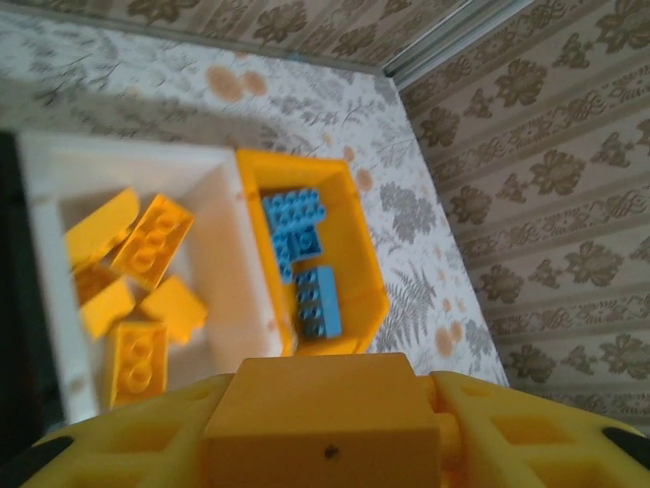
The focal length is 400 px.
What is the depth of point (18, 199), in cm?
18.0
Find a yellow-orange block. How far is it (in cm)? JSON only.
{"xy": [145, 254], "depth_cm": 26.9}
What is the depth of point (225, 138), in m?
0.373
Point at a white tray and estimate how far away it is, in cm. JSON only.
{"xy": [71, 173], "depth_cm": 21.7}
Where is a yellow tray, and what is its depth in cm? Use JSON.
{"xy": [267, 173], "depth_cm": 30.4}
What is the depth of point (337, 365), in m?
0.085
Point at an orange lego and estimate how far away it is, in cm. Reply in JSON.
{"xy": [136, 365], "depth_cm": 24.3}
